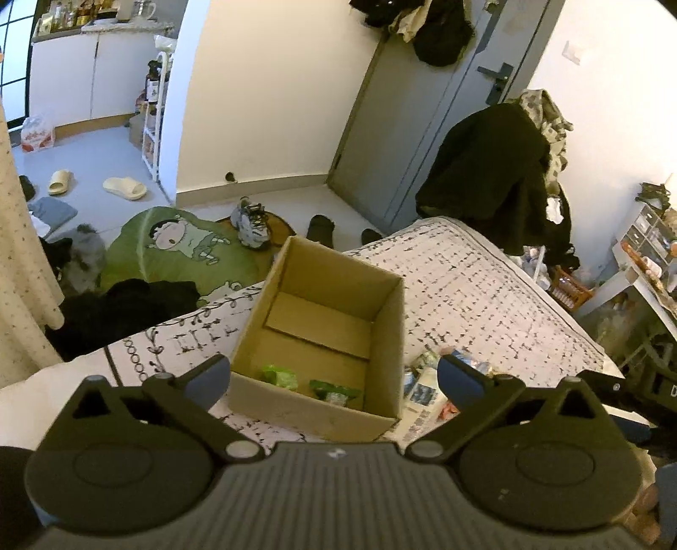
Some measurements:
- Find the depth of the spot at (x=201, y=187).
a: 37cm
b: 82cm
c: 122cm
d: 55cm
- c
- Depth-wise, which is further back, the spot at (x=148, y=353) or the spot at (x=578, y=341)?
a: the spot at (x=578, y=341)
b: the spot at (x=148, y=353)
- a
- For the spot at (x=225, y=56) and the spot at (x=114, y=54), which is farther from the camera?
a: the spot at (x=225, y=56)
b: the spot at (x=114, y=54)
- b
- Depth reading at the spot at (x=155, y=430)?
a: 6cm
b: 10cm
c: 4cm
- a
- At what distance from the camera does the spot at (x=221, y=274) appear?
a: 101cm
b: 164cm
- a
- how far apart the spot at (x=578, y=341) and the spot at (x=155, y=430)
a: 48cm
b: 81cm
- b
